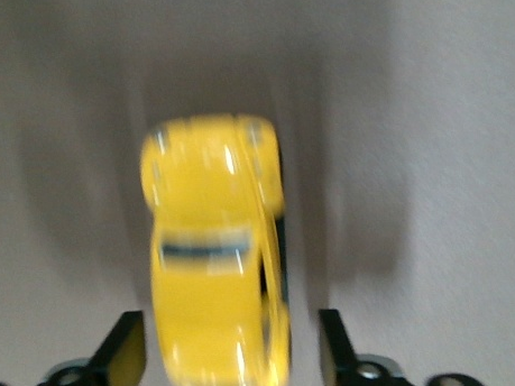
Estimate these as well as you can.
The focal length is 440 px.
Query: how far sideways is the yellow beetle car at 211,183 from the tool tip
In cm, please.
Result: Left by 0.4 centimetres
Query: As the gripper's camera sees it, which way, up or down, to aim at the yellow beetle car at 211,183?
Result: Up
Query: Depth estimate for the yellow beetle car at 211,183, please. In cm, please.
Result: 12.9 centimetres
